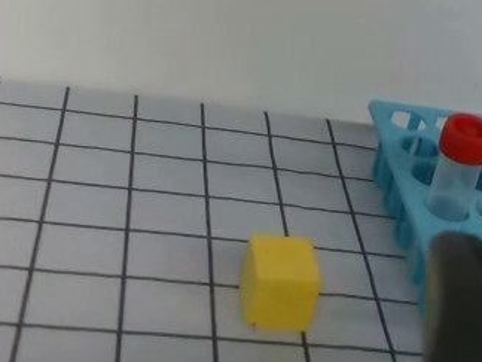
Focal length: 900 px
> Is the yellow cube seen at (280, 286) skinnier than 9 cm?
yes
> Horizontally in the image, is the test tube seen at (467, 137) on the left or the right of the yellow cube seen at (280, 286)?
right
> Answer up or down. In the frame, which way is the test tube seen at (467, 137) from the yellow cube seen at (280, 286)?
up
> Would you say the test tube seen at (467, 137) is wider than 1 cm?
yes
